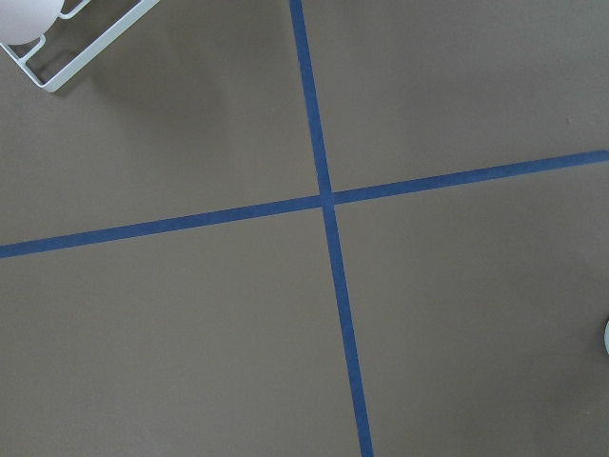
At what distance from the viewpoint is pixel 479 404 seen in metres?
0.362

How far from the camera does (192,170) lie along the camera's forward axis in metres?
0.356

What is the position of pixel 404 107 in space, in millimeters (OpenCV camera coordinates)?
(81, -100, 359)

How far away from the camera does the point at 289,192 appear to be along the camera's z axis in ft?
1.172

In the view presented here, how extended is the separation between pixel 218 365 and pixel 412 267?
0.176 m

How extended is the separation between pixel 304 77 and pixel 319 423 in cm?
28.0

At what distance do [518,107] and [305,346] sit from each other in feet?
0.854

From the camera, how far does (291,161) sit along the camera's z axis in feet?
1.171

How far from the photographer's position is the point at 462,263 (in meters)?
0.360

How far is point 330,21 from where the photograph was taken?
1.171ft

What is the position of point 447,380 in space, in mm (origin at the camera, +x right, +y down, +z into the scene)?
(116, 122, 361)

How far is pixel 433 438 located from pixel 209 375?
0.189m

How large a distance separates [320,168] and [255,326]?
0.450 ft

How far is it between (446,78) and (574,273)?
0.191 meters

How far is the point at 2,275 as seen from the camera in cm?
35.3

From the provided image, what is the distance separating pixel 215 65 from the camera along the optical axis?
355 millimetres

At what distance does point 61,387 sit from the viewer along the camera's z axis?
355 mm

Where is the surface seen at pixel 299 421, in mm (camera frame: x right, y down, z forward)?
(-5, 154, 359)
